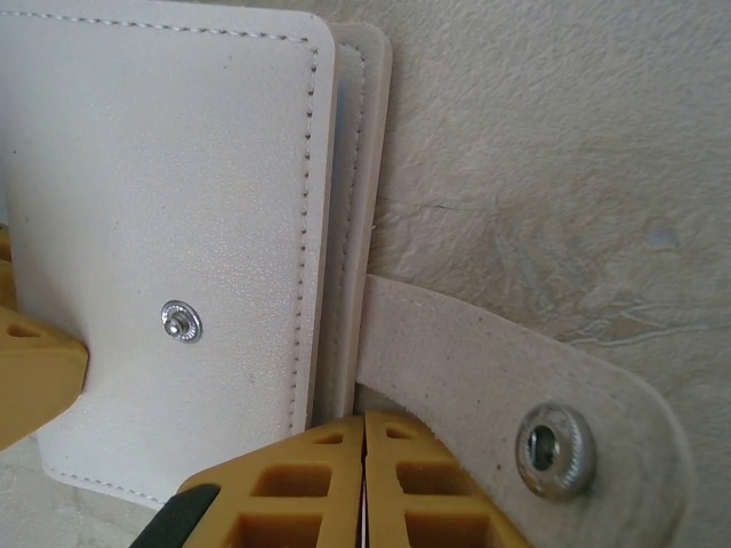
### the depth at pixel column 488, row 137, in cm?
7.1

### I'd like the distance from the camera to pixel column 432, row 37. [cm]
7.1

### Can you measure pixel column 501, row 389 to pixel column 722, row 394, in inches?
1.3

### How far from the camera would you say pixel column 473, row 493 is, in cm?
6.4

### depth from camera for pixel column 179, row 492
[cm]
6.3

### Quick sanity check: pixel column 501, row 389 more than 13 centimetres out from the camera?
No

